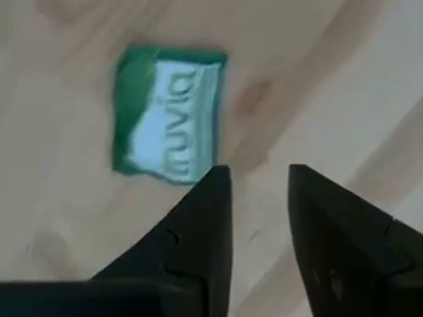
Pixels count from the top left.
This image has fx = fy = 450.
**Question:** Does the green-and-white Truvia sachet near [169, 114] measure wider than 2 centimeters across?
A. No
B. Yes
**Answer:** B. Yes

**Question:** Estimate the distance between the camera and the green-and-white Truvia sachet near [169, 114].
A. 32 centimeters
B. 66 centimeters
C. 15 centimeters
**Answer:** C. 15 centimeters

